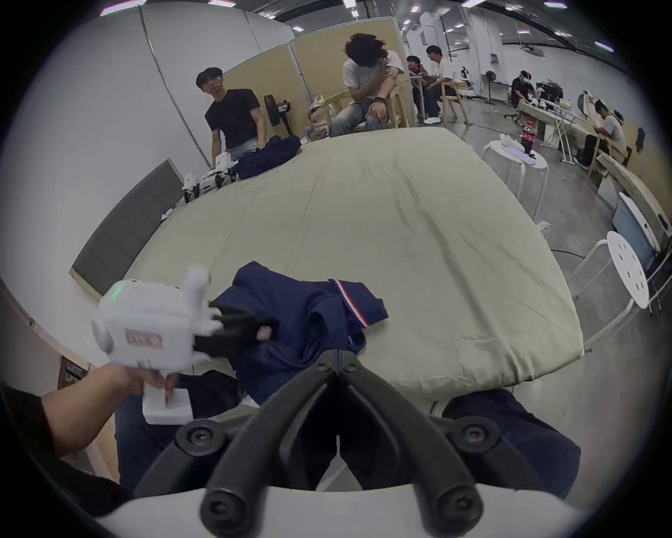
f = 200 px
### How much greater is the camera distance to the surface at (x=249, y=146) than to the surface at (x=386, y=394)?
about 45.9 in

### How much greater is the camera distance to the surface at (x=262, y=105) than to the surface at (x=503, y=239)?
about 45.9 in

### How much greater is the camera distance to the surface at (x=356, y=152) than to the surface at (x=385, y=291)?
about 16.0 in

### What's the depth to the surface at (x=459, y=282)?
about 11.8 in

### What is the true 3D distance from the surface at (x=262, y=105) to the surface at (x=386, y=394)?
about 92.5 in

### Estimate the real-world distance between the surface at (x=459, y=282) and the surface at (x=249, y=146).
about 62.5 in

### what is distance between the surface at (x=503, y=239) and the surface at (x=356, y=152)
about 25.6 in

